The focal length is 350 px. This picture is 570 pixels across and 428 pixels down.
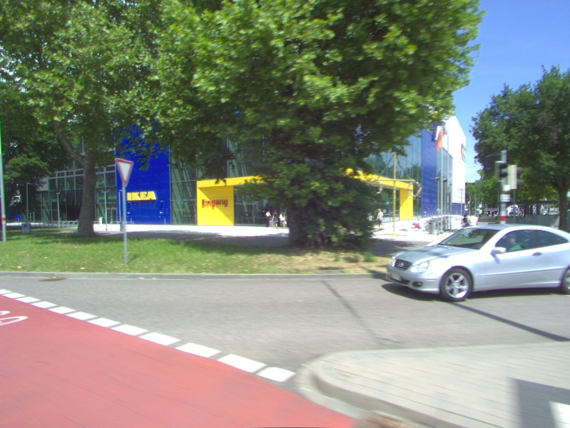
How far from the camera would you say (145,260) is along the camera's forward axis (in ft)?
35.3

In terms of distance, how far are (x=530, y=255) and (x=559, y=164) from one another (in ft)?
63.9

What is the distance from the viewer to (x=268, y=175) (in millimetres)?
11635

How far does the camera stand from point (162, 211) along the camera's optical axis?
1770 inches

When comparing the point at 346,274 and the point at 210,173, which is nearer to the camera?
the point at 346,274

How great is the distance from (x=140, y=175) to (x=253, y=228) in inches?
830

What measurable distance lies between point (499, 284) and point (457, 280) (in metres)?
0.87

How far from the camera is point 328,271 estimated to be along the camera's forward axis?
9.42 m

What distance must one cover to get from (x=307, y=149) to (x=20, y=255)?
33.9ft

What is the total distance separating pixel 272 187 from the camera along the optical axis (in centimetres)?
1158

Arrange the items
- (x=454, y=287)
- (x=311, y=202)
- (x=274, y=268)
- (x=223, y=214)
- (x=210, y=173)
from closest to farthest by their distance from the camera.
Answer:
1. (x=454, y=287)
2. (x=274, y=268)
3. (x=311, y=202)
4. (x=210, y=173)
5. (x=223, y=214)

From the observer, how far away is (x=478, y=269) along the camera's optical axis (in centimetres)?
654

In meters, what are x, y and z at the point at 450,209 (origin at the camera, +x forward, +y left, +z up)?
(32.49, -15.51, 0.42)

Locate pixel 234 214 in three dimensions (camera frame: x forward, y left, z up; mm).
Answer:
(40135, 5803, -3)

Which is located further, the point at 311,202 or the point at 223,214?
the point at 223,214

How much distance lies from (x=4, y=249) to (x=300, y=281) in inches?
465

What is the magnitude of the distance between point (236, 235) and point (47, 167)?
95.7 feet

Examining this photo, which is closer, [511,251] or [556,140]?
[511,251]

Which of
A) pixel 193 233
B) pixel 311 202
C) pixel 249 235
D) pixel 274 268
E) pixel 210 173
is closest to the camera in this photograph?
pixel 274 268

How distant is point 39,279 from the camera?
8952 millimetres

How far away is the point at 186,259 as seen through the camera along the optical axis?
11.1 m

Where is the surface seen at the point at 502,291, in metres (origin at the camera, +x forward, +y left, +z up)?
(7.38, -4.65, -1.59)

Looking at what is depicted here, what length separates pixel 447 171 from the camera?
3054 centimetres
